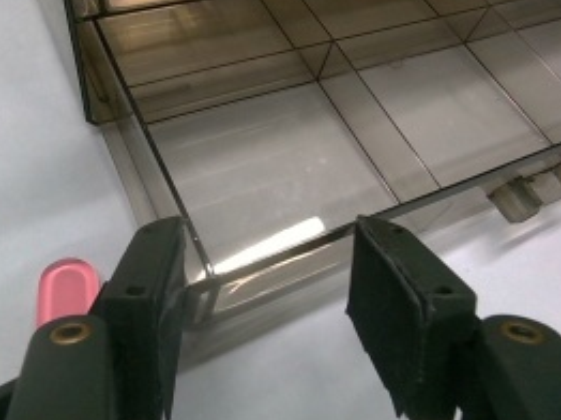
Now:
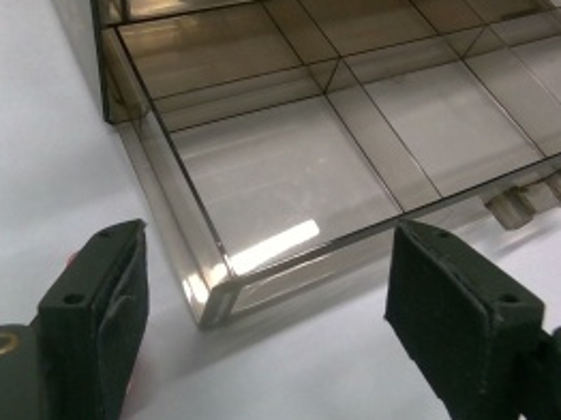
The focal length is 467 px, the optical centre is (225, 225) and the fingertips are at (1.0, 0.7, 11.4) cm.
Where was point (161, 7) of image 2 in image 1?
out of view
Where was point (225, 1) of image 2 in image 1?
out of view
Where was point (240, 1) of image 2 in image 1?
out of view
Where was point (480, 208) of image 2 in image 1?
[482, 200]
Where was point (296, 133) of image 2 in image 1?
[287, 123]
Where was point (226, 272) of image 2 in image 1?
[203, 271]
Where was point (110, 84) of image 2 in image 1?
[93, 82]
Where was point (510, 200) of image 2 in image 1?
[515, 191]
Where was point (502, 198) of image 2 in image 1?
[506, 189]
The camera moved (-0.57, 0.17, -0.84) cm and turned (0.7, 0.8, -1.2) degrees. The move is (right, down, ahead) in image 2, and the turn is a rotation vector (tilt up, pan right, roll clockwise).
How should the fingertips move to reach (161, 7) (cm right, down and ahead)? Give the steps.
In image 1: out of view, so can't triangulate
Depth ≈ 12.9 cm
Right of the camera = (x - centre x) · depth / focal length = (161 - 225) · 12.9 / 467 = -1.8 cm
Down from the camera = (y - centre y) · depth / focal length = (7 - 225) · 12.9 / 467 = -6.0 cm
From the fingertips = (right, down, depth) - fingertips = (-1.8, -6.0, 12.9) - (1.0, 0.7, 11.4) = (-2.8, -6.7, 1.5) cm
Between the fingers? no
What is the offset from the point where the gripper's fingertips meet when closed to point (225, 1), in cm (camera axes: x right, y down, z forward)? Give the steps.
In image 1: out of view, so can't triangulate
Depth ≈ 13.7 cm
Right of the camera = (x - centre x) · depth / focal length = (225 - 225) · 13.7 / 467 = 0.0 cm
Down from the camera = (y - centre y) · depth / focal length = (1 - 225) · 13.7 / 467 = -6.6 cm
From the fingertips = (right, down, depth) - fingertips = (0.0, -6.6, 13.7) - (1.0, 0.7, 11.4) = (-1.0, -7.3, 2.3) cm
Between the fingers? no
